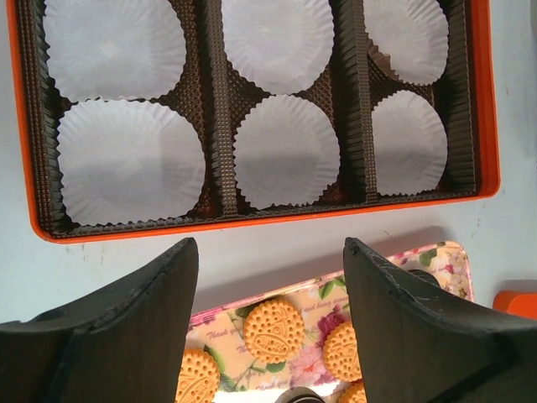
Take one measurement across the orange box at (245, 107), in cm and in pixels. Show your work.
Physical span: about 32.0 cm
Opposite edges: (18, 123), (493, 91)
Apparent span = sqrt((493 - 18)^2 + (123 - 91)^2) = 476 px
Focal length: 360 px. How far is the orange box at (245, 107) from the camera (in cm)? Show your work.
Depth = focal length * physical span / apparent span = 360 * 32.0 / 476 = 24.2 cm
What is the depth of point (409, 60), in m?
0.30
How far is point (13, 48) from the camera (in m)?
0.18
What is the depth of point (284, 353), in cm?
27.4
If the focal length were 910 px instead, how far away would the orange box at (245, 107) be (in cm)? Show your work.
Depth = focal length * physical span / apparent span = 910 * 32.0 / 476 = 61.2 cm
